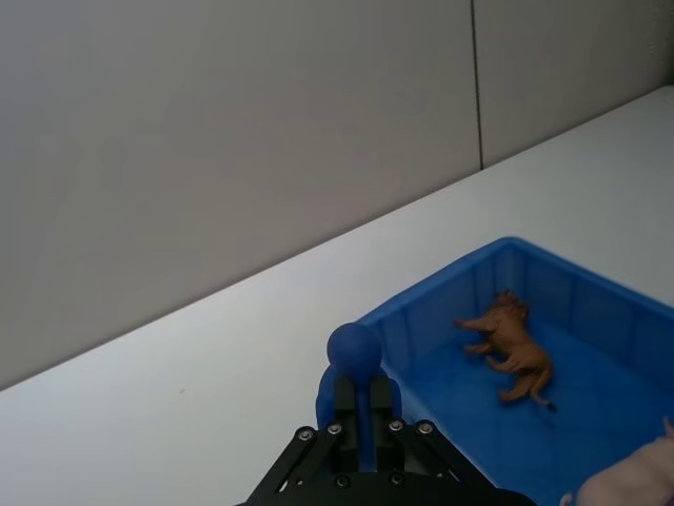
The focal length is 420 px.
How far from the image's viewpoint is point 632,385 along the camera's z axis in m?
0.295

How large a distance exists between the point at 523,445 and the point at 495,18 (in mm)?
516

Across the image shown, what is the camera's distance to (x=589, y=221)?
470 mm

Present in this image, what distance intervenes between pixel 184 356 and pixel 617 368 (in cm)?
39.4

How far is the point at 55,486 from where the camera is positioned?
342mm

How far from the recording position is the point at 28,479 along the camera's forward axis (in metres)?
0.353

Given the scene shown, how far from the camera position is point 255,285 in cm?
51.4

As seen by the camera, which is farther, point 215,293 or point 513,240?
point 215,293

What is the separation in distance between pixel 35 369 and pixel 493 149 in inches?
26.52

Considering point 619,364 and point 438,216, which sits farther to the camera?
point 438,216

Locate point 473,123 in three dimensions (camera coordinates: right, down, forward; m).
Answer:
(0.195, -0.178, 0.599)

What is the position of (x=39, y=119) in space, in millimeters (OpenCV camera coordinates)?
(-280, -119, 384)

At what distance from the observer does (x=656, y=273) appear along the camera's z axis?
15.14 inches

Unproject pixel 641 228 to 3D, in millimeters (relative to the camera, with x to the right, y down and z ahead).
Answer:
(325, -20, 441)

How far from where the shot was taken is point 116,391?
16.36 inches

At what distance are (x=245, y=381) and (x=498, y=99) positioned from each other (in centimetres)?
51.1

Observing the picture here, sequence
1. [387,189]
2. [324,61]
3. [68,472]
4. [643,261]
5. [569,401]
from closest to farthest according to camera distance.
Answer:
[569,401]
[68,472]
[643,261]
[324,61]
[387,189]

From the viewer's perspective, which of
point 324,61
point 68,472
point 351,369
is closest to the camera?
point 351,369

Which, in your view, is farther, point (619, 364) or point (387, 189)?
point (387, 189)

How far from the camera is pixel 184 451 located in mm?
342

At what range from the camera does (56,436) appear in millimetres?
384

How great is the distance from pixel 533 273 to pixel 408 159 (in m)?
0.278

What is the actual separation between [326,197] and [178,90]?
21.6cm
